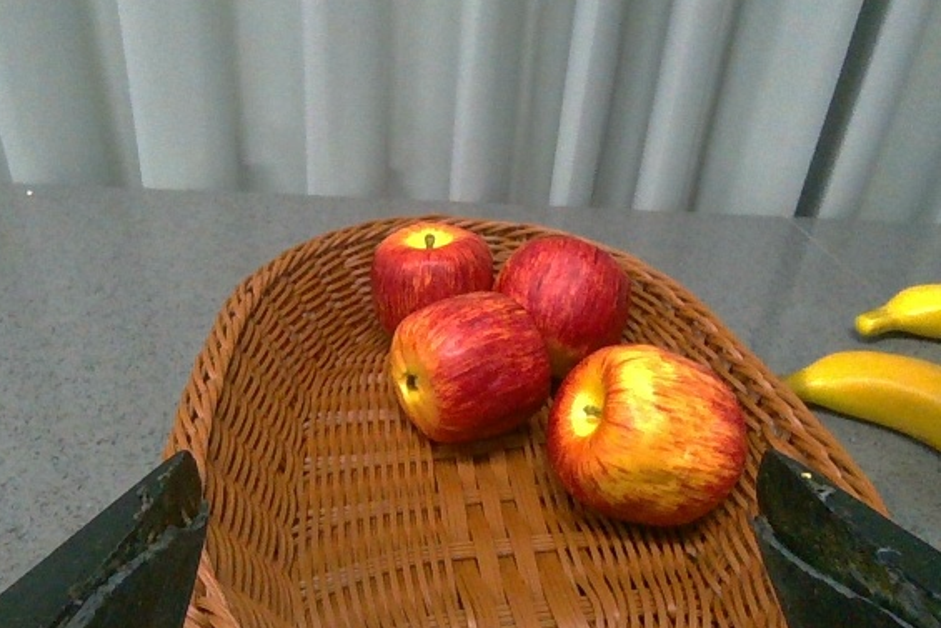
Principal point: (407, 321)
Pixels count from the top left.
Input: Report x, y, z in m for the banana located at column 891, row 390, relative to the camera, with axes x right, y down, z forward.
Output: 0.253, 0.036, 0.344
